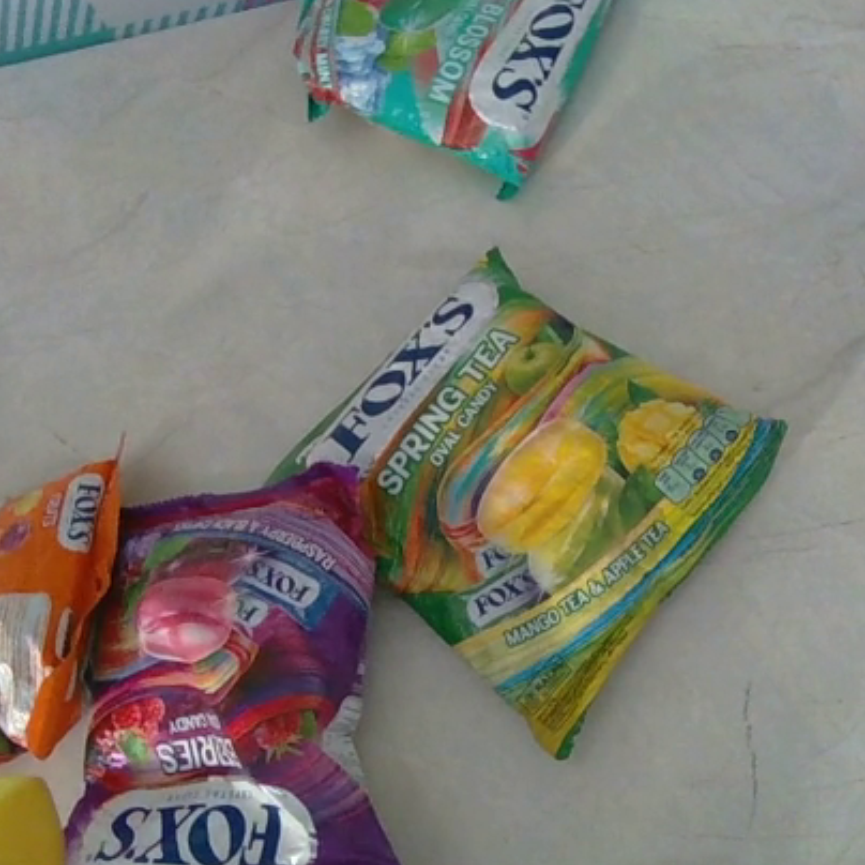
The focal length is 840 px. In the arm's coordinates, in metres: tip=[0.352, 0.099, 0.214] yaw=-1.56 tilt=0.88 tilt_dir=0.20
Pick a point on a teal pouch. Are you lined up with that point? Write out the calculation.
Teal pouch: at (450, 61)
Going straight down, the gripper lands at: (615, 841)
Error right in the image: about -0.041 m
Error up in the image: about 0.310 m
Image right, in the arm's axes = (cos(yaw), sin(yaw)) = (cos(-1.56), sin(-1.56)) = (0.011, -1.000)
Image up, in the arm's axes = (-sin(yaw), cos(yaw)) = (1.000, 0.011)
Move = error right * image right + error up * image up = -0.041 * (0.011, -1.000) + 0.310 * (1.000, 0.011) = (0.310, 0.044) m
New position = tip + move = (0.352, 0.099) + (0.310, 0.044) = (0.662, 0.143) m
Length of the move = sqrt(0.310^2 + 0.044^2) = 0.313 m
Lined up (within 0.02 m)? 0.313 >= 0.02, so no
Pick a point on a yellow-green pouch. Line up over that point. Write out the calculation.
Yellow-green pouch: at (536, 489)
Going straight down, the gripper lands at: (615, 841)
Error right in the image: about -0.015 m
Error up in the image: about 0.110 m
Image right, in the arm's axes = (cos(yaw), sin(yaw)) = (cos(-1.56), sin(-1.56)) = (0.011, -1.000)
Image up, in the arm's axes = (-sin(yaw), cos(yaw)) = (1.000, 0.011)
Move = error right * image right + error up * image up = -0.015 * (0.011, -1.000) + 0.110 * (1.000, 0.011) = (0.110, 0.016) m
New position = tip + move = (0.352, 0.099) + (0.110, 0.016) = (0.462, 0.115) m
Length of the move = sqrt(0.110^2 + 0.016^2) = 0.111 m
Lined up to begin with (within 0.02 m)? 0.111 >= 0.02, so no
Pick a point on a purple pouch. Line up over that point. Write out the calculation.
Purple pouch: at (225, 724)
Going straight down, the gripper lands at: (615, 841)
Error right in the image: about -0.116 m
Error up in the image: about 0.035 m
Image right, in the arm's axes = (cos(yaw), sin(yaw)) = (cos(-1.56), sin(-1.56)) = (0.011, -1.000)
Image up, in the arm's axes = (-sin(yaw), cos(yaw)) = (1.000, 0.011)
Move = error right * image right + error up * image up = -0.116 * (0.011, -1.000) + 0.035 * (1.000, 0.011) = (0.034, 0.116) m
New position = tip + move = (0.352, 0.099) + (0.034, 0.116) = (0.386, 0.215) m
Length of the move = sqrt(0.034^2 + 0.116^2) = 0.121 m
Lined up to begin with (within 0.02 m)? 0.121 >= 0.02, so no
